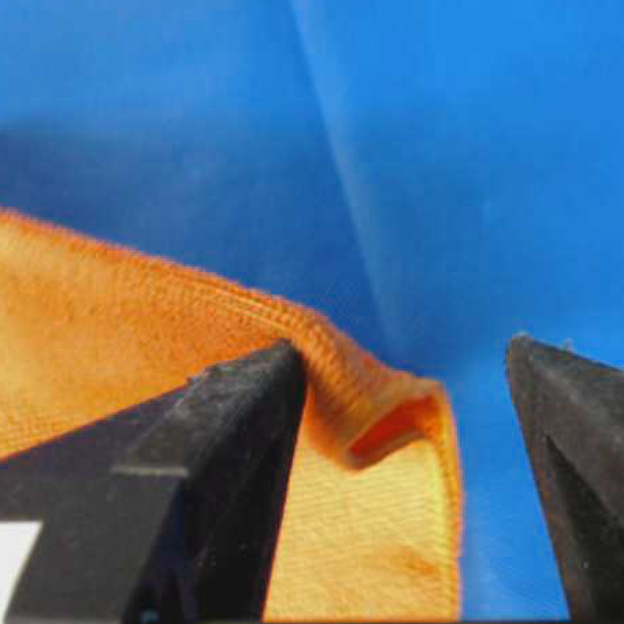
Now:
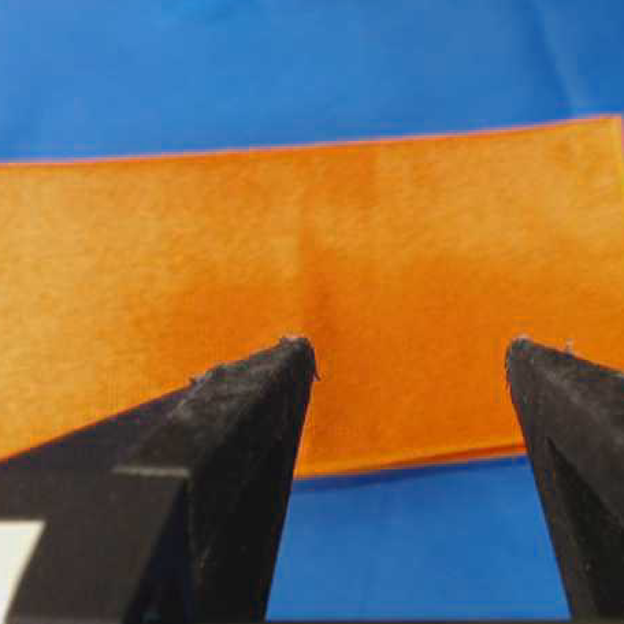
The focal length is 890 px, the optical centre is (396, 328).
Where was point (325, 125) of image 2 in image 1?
out of view
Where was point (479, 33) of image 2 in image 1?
out of view
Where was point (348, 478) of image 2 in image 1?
out of view
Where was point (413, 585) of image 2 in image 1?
out of view
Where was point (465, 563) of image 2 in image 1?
out of view
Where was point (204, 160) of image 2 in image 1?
out of view
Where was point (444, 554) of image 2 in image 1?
out of view
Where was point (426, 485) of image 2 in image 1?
out of view
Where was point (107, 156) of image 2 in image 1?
out of view
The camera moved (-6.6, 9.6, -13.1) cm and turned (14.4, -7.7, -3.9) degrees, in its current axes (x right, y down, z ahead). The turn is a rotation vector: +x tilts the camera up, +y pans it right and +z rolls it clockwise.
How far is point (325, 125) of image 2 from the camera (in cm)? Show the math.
Match in image 1: out of view, so can't triangulate
Depth ≈ 39.9 cm
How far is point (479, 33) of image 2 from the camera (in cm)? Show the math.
Match in image 1: out of view, so can't triangulate
Depth ≈ 43.0 cm
